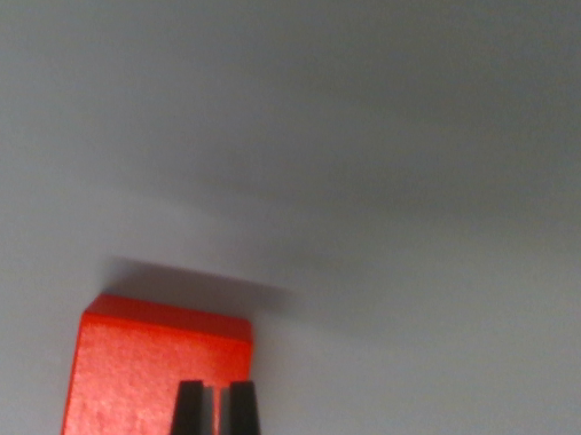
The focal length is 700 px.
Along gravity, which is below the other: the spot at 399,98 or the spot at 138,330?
The spot at 399,98 is lower.

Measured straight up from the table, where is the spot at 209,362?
Its height is 0.8 inches.

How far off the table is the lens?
The camera is at 7.5 inches.

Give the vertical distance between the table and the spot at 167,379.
It's 0.8 inches up.

